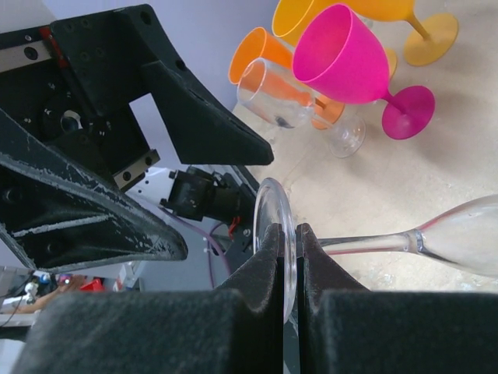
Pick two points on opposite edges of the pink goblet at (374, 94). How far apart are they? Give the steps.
True size ≈ 18.2 cm
Edges: (307, 27), (414, 134)
Size in pixels = √((414 − 307)² + (134 − 27)²) = 151 px
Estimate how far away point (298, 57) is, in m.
0.367
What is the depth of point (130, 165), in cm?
21.7
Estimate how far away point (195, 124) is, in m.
0.212
